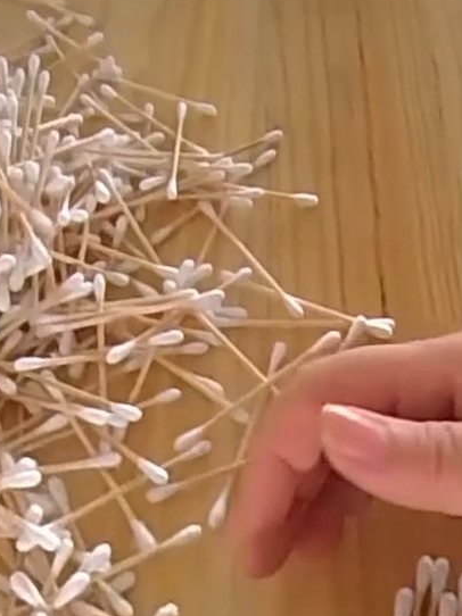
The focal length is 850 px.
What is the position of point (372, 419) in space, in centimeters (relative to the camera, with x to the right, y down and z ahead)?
(3.5, 2.7, 22.0)

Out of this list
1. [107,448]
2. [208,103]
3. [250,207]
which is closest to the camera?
[107,448]

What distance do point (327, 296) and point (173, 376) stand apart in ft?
0.225

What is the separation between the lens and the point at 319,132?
38.8 cm

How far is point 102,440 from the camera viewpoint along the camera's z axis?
30.5cm

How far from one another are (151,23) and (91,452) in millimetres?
237

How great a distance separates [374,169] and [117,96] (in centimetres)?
13.2

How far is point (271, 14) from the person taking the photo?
1.422 feet

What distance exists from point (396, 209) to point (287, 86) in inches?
3.42

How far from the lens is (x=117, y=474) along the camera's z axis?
299 millimetres

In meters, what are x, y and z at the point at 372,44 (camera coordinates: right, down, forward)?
(0.073, -0.135, 0.419)

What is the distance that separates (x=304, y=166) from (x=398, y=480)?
0.636 ft

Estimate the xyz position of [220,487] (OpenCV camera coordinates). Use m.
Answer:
(-0.004, 0.059, 0.301)

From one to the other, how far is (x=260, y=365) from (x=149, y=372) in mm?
42

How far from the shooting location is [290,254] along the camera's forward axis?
35.0cm

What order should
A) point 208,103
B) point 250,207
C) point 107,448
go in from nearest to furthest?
1. point 107,448
2. point 250,207
3. point 208,103

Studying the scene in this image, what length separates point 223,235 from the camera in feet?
1.174

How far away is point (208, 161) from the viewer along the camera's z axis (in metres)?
0.373

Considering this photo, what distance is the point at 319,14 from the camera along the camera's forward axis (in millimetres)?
433

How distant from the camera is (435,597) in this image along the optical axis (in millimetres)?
278

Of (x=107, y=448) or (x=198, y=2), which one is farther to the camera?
(x=198, y=2)

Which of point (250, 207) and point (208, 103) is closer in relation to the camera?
point (250, 207)
